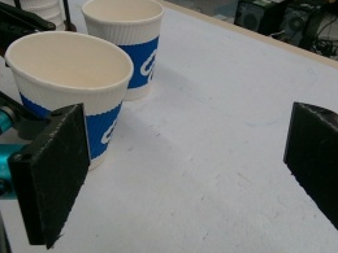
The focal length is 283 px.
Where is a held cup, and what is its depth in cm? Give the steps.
Position in the image: (67, 78)
Edges: (29, 35), (117, 119)
Apparent size = √((117 - 29)² + (119 - 35)²) = 122 px
True size ≈ 8.4 cm
Depth = focal length · true size / apparent size = 283 · 8.4 / 122 = 19.5 cm
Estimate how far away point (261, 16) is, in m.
1.50
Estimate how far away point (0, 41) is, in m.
0.22
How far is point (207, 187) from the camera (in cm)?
23.0
